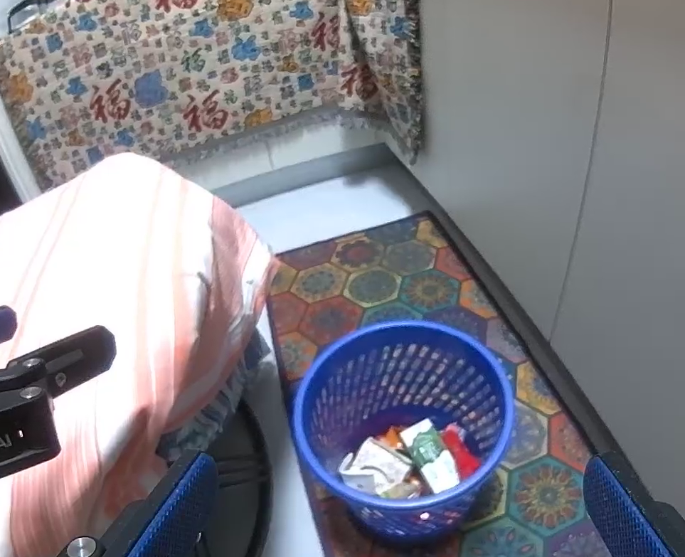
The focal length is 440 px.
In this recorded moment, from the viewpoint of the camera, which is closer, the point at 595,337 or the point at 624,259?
the point at 624,259

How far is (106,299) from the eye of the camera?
1.153ft

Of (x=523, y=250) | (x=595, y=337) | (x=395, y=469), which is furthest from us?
(x=523, y=250)

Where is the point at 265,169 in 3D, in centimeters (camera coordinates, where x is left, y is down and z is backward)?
(23.7, -33.2, -129.9)

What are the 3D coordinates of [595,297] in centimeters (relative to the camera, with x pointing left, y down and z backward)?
(-33.0, 1.9, -50.9)

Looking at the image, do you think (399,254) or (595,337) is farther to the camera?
(399,254)

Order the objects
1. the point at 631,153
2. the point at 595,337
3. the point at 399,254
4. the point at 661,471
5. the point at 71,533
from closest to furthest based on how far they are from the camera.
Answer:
the point at 71,533 < the point at 631,153 < the point at 661,471 < the point at 595,337 < the point at 399,254

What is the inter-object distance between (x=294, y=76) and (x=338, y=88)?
5.05 inches

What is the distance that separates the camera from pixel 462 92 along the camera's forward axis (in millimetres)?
724

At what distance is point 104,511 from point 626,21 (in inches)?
24.71

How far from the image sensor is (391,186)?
1.316 m

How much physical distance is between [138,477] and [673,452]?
22.66 inches

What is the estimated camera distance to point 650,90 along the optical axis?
0.319 metres

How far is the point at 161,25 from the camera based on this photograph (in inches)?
36.06

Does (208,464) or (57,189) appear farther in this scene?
(57,189)

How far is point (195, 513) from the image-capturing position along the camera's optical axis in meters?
0.090

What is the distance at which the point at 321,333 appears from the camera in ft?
2.996

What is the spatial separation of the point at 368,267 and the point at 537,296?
1.506ft

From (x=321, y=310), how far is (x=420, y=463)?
1.551 ft

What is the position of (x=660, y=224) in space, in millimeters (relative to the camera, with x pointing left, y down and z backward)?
(-321, -66, -362)

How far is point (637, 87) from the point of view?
0.335 m

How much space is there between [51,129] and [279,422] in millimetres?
1013

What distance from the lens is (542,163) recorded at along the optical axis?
0.552m
